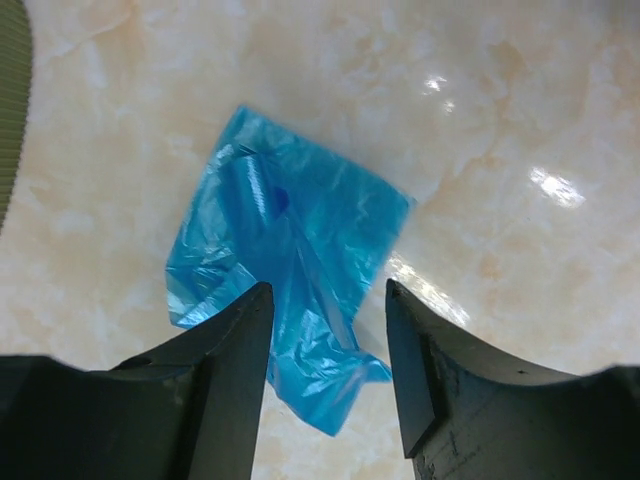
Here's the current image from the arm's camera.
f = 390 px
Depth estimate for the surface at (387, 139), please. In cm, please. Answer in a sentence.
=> I'd say 21.3 cm.
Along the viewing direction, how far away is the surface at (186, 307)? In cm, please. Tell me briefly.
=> 22.2 cm.
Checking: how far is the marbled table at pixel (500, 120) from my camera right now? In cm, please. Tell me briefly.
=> Roughly 21.0 cm from the viewpoint.
